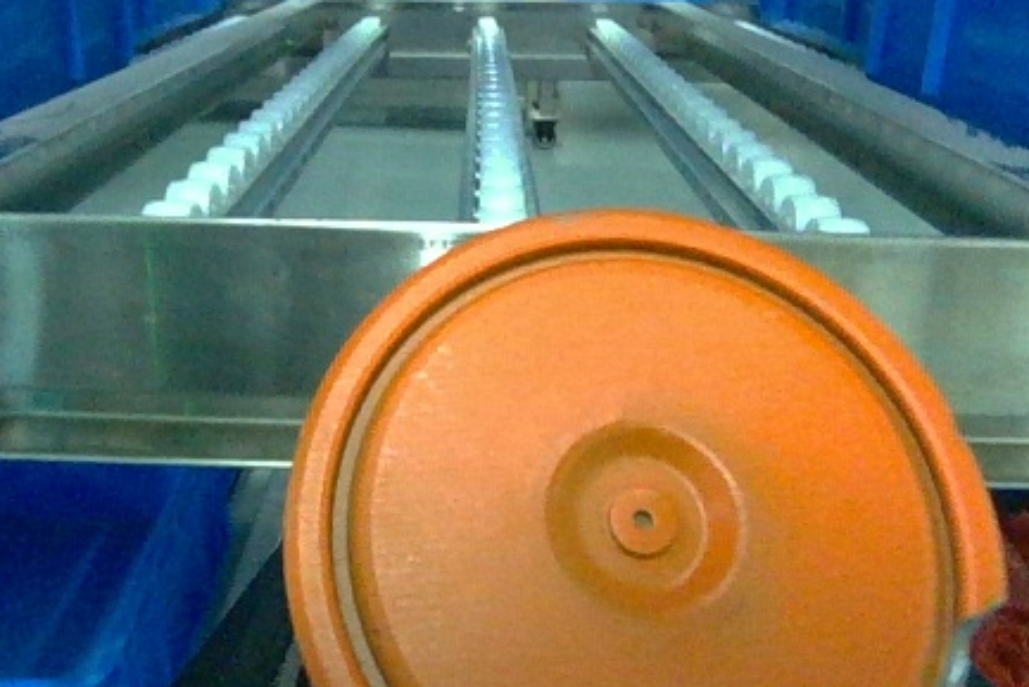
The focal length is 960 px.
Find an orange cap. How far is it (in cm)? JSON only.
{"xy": [642, 533], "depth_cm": 6.5}
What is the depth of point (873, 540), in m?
0.07
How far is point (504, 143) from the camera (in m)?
0.57
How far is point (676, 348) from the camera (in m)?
0.07
